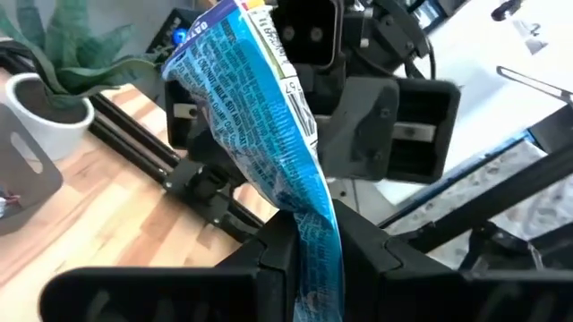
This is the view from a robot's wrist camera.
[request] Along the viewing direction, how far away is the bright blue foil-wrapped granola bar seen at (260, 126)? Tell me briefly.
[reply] Approximately 88 mm.
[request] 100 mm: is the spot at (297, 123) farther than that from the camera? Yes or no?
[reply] no
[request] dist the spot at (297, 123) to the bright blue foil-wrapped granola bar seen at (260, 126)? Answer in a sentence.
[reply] I get 11 mm.
